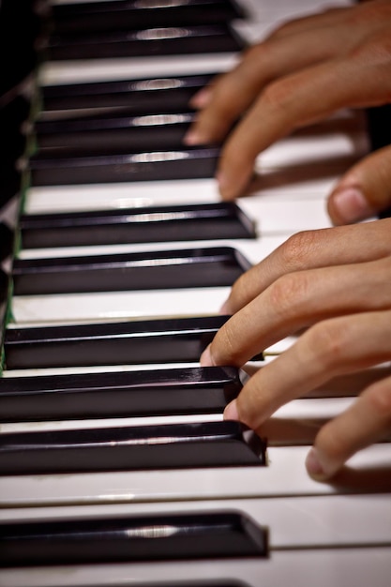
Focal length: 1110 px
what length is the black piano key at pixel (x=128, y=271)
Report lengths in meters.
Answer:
Estimated 0.092 meters.
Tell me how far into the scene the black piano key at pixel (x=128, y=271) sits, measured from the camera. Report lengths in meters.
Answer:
0.430 meters.
